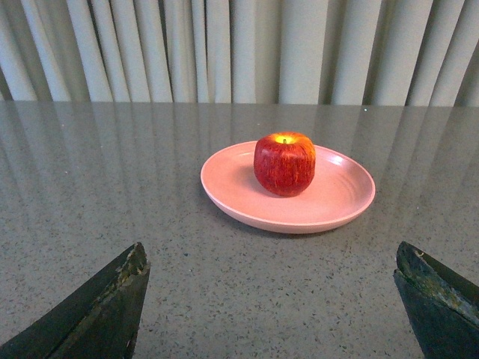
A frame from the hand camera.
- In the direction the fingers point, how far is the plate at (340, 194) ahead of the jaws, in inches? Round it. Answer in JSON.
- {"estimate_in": 9}
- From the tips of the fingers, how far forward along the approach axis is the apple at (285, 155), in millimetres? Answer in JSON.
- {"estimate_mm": 205}
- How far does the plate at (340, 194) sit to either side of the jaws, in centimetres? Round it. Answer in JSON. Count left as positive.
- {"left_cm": -11}
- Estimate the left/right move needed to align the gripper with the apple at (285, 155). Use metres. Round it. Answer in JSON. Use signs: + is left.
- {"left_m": -0.04}
